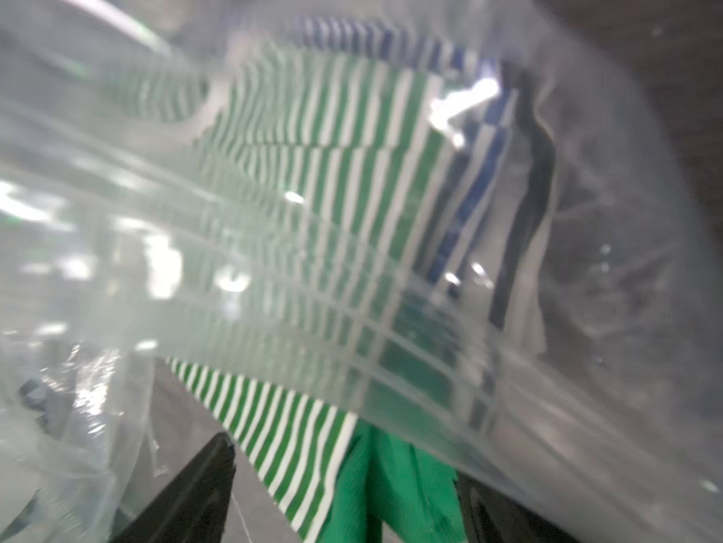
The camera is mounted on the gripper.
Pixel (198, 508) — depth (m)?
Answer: The camera is 0.075 m from pixel (198, 508).
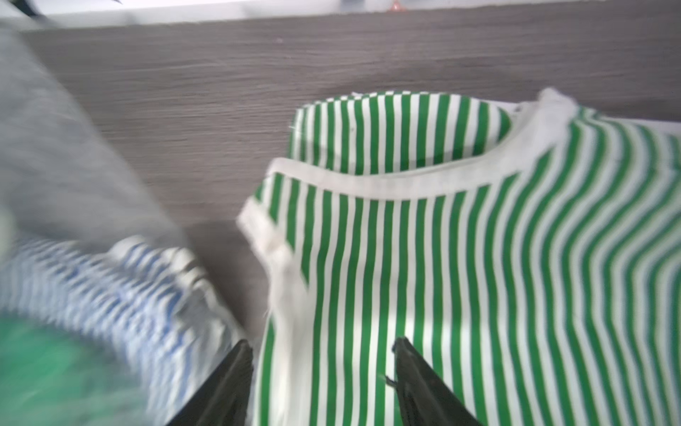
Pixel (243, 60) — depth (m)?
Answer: The camera is 0.200 m from pixel (243, 60).
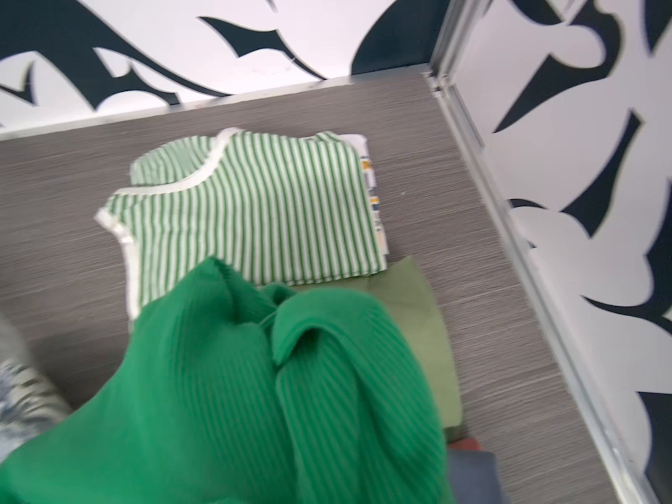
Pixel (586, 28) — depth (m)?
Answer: The camera is 0.263 m from pixel (586, 28).
